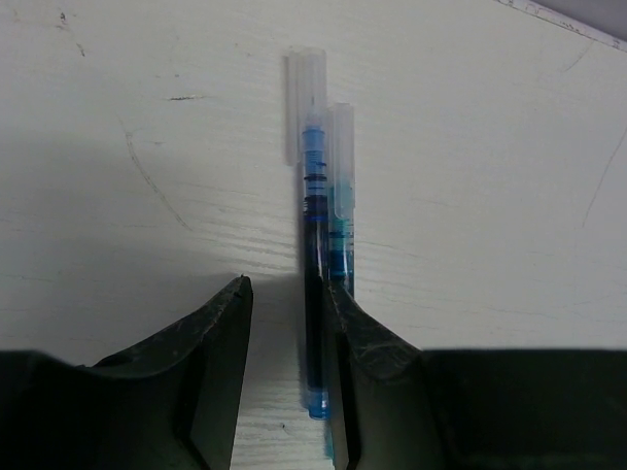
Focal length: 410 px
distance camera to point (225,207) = 150 mm
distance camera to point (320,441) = 159 mm
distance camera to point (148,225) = 141 mm
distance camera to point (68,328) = 131 mm
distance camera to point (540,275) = 198 mm
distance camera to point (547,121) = 202 mm
